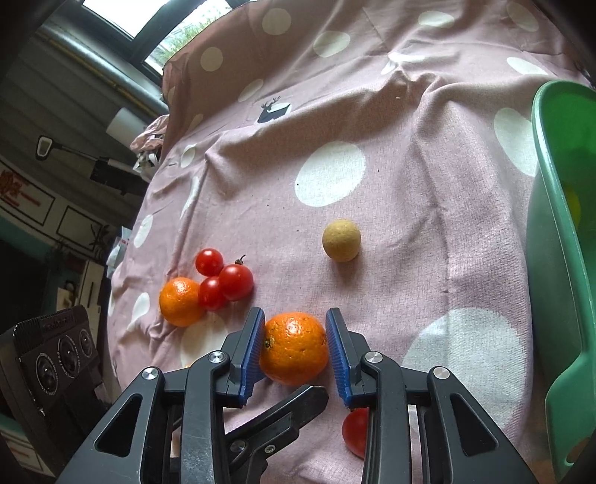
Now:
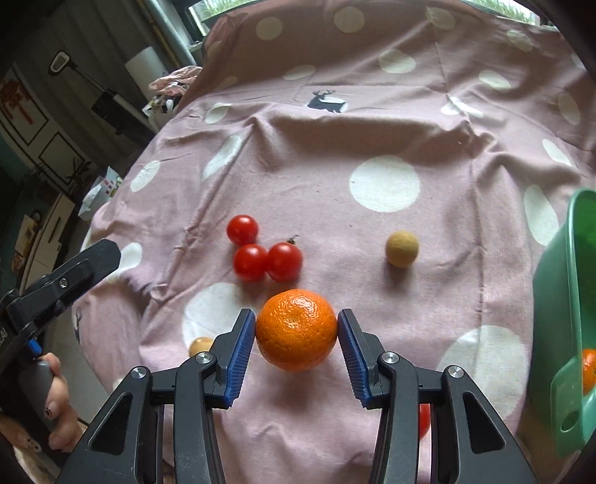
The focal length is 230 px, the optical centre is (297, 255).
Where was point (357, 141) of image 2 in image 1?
[294, 141]
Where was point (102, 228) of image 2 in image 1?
[119, 286]
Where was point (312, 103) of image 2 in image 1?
[261, 117]
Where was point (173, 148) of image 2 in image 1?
[160, 199]
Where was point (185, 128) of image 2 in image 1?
[167, 178]
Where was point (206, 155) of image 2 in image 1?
[183, 199]
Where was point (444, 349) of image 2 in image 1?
[404, 348]
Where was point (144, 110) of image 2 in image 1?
[135, 168]
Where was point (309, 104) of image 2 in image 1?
[259, 120]
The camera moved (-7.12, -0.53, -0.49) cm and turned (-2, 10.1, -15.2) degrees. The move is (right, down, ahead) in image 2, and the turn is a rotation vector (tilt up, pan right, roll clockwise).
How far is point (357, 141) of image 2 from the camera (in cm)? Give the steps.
Same point in image 1: (294, 141)
Lens distortion: too large to triangulate
Depth by eye ≈ 21.6 cm
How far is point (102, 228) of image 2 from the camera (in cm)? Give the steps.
Same point in image 1: (119, 286)
Lens distortion: too large to triangulate
Depth by eye ≈ 28.9 cm
